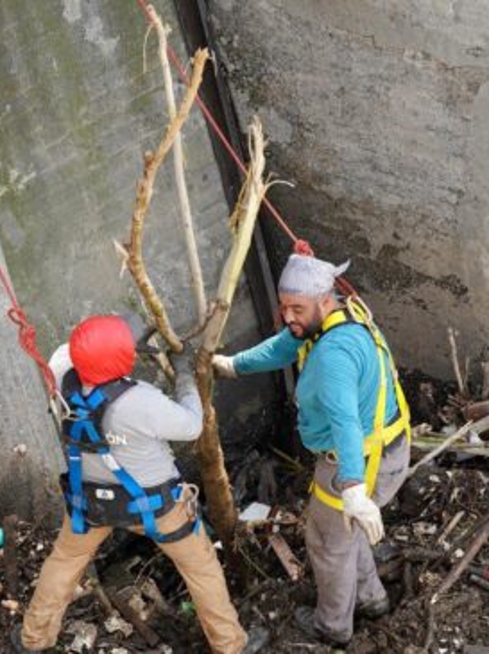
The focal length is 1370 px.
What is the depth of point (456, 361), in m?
7.547
